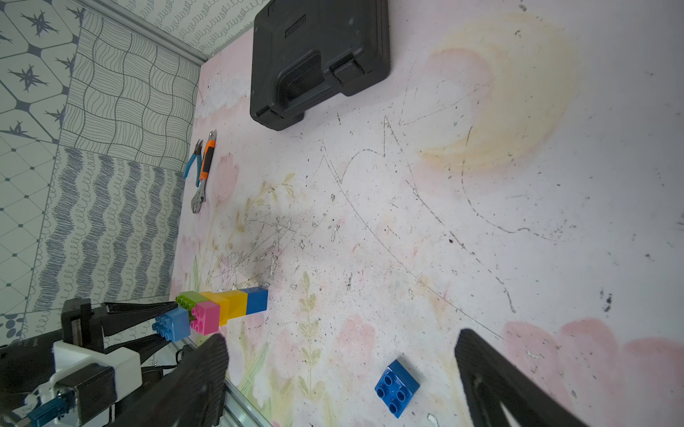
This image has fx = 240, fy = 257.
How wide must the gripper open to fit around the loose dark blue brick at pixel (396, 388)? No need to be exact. That'd be about 4 centimetres.
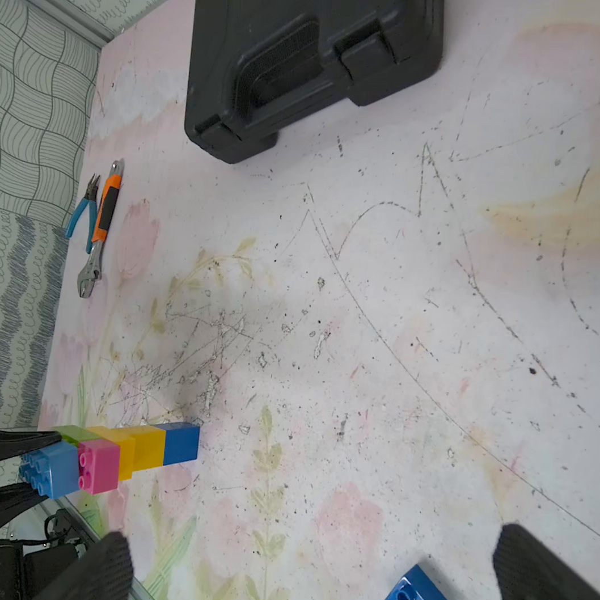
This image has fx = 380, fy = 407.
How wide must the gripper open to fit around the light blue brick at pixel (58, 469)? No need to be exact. That'd be about 4 centimetres.
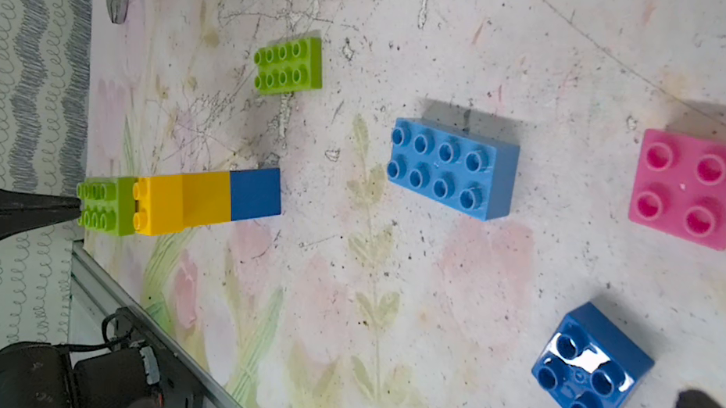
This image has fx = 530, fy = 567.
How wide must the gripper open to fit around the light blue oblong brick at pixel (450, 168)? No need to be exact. That'd be about 3 centimetres.
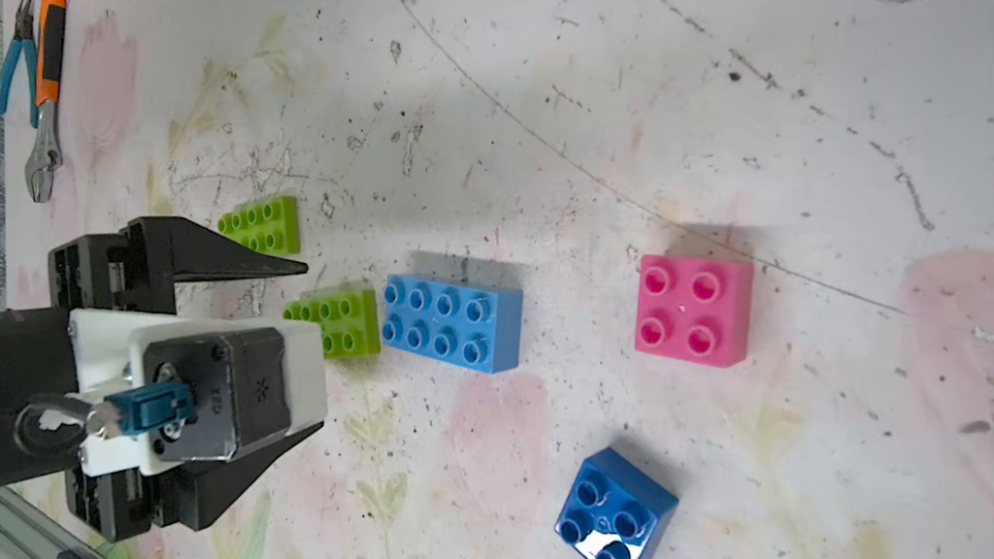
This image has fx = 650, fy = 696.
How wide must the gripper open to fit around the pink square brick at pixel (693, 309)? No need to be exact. That'd be about 4 centimetres.
